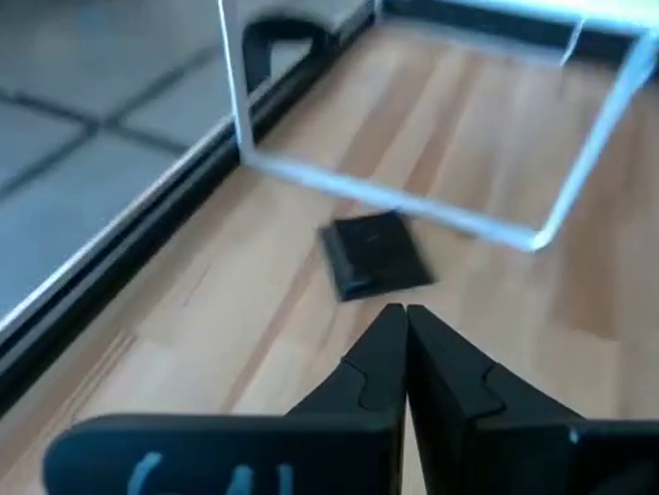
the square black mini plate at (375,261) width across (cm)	5
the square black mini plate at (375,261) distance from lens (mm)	271
